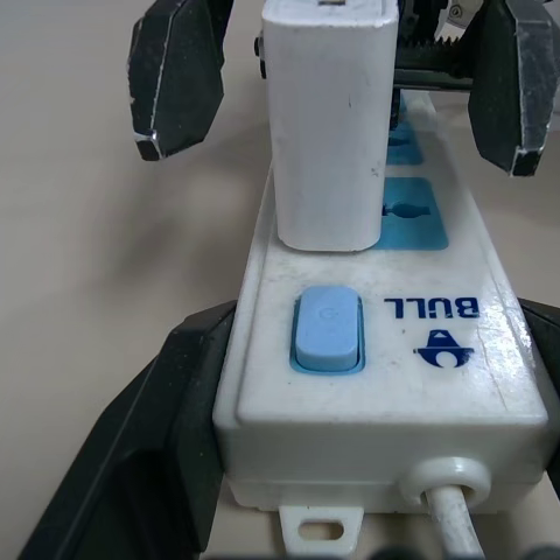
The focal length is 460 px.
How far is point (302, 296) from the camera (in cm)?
8.9
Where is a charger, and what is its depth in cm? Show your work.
Pixel: (330, 124)
Opposite edges: (270, 126), (389, 126)
Apparent size = 389 - 270 = 119 px
Physical size: about 2.2 cm
Depth = focal length * physical size / apparent size = 460 * 2.2 / 119 = 8.5 cm
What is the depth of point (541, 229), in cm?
17.0
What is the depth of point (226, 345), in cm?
8.7
